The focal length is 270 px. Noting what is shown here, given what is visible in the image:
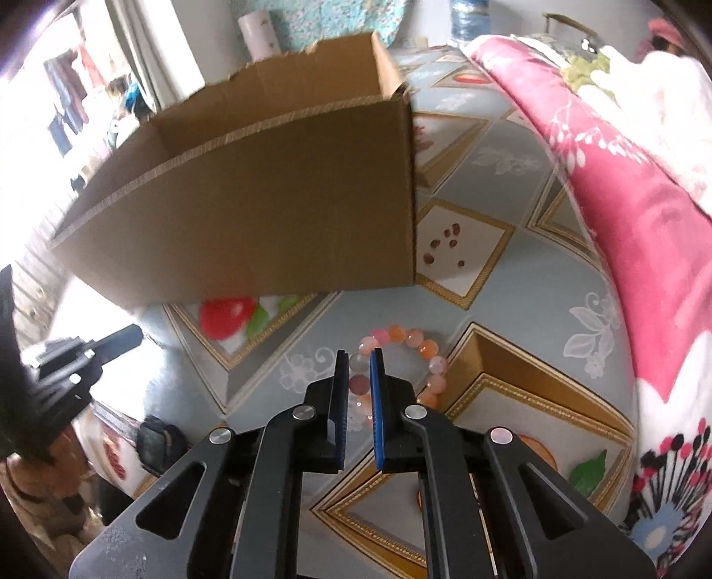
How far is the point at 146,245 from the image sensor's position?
0.375 feet

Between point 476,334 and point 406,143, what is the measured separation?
101mm

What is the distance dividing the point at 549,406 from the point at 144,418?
263mm

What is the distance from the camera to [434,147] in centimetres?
22.0

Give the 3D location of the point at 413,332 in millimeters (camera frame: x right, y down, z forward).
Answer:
(27, 21, 142)

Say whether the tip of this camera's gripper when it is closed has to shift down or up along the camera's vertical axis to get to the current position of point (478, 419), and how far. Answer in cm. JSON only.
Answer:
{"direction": "down", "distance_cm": 2.5}

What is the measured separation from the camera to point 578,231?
142 mm

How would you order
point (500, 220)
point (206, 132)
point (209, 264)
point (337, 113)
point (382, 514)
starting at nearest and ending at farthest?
1. point (337, 113)
2. point (382, 514)
3. point (209, 264)
4. point (500, 220)
5. point (206, 132)

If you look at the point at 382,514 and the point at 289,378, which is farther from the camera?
the point at 289,378

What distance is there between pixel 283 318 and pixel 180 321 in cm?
9.6

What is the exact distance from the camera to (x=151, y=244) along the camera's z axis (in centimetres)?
11.5

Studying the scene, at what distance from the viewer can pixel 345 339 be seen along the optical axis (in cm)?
15.1

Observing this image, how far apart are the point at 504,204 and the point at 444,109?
169mm

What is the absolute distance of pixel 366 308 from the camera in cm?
15.8

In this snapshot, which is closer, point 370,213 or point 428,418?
point 428,418

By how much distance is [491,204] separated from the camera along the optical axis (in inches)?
6.66

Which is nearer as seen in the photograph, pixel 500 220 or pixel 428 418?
pixel 428 418

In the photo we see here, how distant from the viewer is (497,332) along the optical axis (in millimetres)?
132

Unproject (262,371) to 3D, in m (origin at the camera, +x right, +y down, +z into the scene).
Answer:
(-0.059, 0.046, 0.150)

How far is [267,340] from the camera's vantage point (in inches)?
6.25

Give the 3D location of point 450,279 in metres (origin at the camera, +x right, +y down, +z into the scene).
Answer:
(0.051, -0.008, 0.154)

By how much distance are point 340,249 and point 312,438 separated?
0.274 ft

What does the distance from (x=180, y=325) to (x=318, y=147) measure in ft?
0.58

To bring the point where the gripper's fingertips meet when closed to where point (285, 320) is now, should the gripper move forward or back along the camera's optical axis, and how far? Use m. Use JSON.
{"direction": "forward", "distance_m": 0.034}

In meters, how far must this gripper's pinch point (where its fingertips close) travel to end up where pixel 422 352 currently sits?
0.03

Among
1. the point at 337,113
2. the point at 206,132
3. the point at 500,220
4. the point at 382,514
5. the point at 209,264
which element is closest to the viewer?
the point at 337,113

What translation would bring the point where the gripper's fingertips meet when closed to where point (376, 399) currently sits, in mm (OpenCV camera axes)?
(3, -1, -42)
